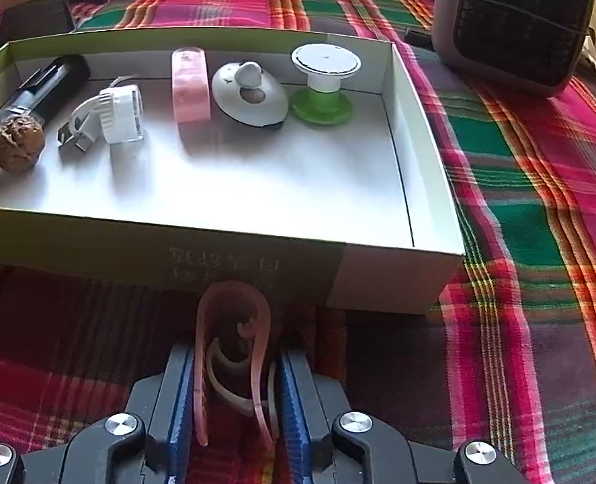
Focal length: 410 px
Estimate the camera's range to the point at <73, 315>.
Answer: Roughly 12.8cm from the viewpoint.
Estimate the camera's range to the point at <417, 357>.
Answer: Roughly 13.4cm from the viewpoint.
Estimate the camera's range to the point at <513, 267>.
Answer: Roughly 16.1cm from the viewpoint.
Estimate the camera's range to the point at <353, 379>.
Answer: Roughly 12.7cm from the viewpoint.
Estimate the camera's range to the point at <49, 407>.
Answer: Roughly 10.7cm from the viewpoint.
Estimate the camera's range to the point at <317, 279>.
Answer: Roughly 12.7cm from the viewpoint.
